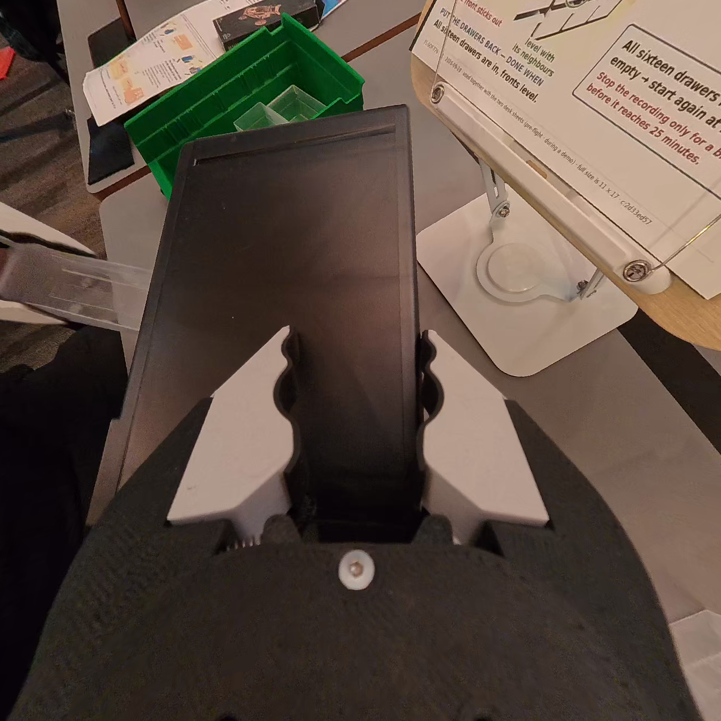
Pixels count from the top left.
the depth at point (x=628, y=89), in centimeters? No need to be exact. Don't use digits. Answer: Seventeen centimetres.
What's the distance from my viewpoint to point (x=253, y=131), in centimeters? No need to be exact. Don't use digits. Answer: Twenty centimetres.
Given point (x=246, y=275) and point (x=173, y=59), return the one closer to the camera. Answer: Point (x=246, y=275).
depth of point (x=646, y=67)
Give it in centimeters. No need to be exact. Don't use digits. Answer: Sixteen centimetres.
